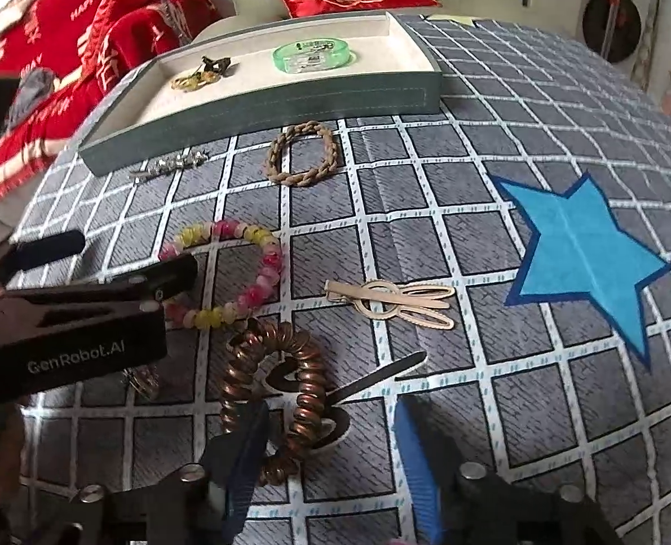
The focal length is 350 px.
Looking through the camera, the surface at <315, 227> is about 177 millimeters away.
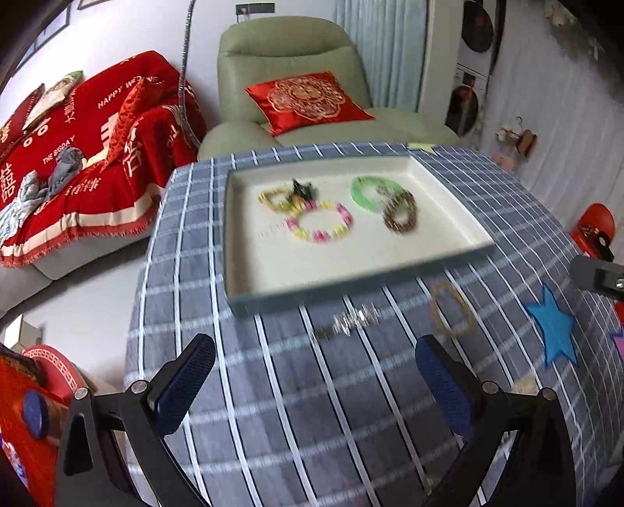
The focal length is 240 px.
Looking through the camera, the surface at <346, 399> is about 156 millimeters away.
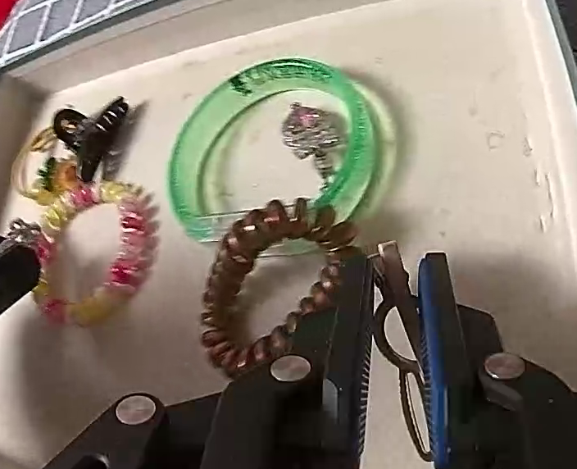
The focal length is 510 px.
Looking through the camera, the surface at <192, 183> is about 184 millimeters away.
